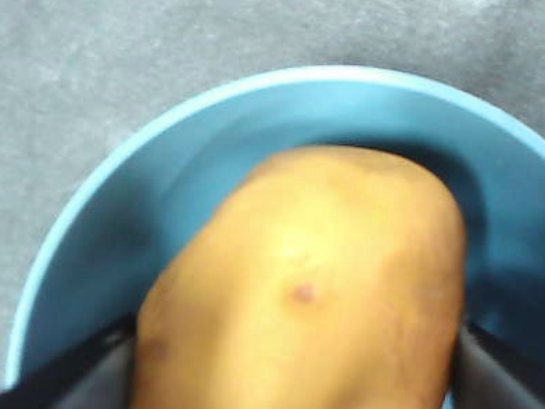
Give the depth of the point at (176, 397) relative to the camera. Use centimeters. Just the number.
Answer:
10.2
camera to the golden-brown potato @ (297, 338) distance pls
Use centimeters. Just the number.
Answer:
9.7
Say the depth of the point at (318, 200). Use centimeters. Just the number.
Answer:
10.9
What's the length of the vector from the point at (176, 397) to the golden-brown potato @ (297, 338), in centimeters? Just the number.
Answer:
2.2
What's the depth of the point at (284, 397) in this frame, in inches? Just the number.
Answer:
3.7
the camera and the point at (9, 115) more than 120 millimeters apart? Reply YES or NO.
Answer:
YES
